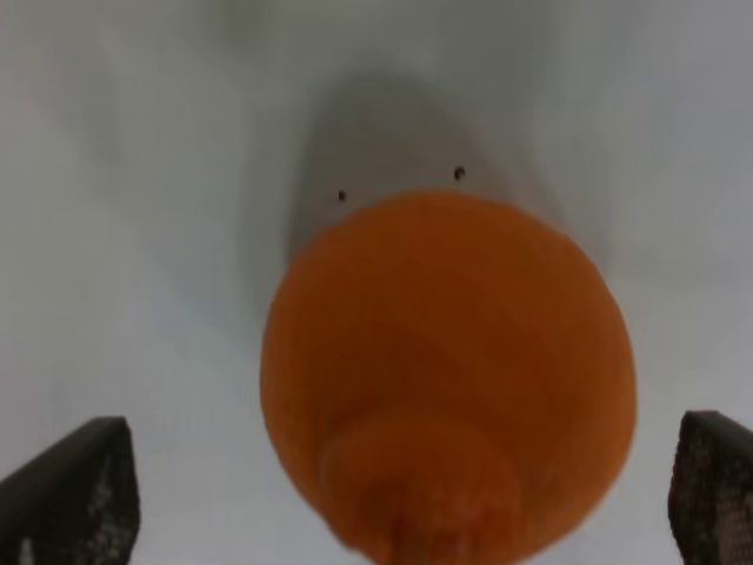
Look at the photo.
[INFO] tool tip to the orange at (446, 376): 1.9 cm.
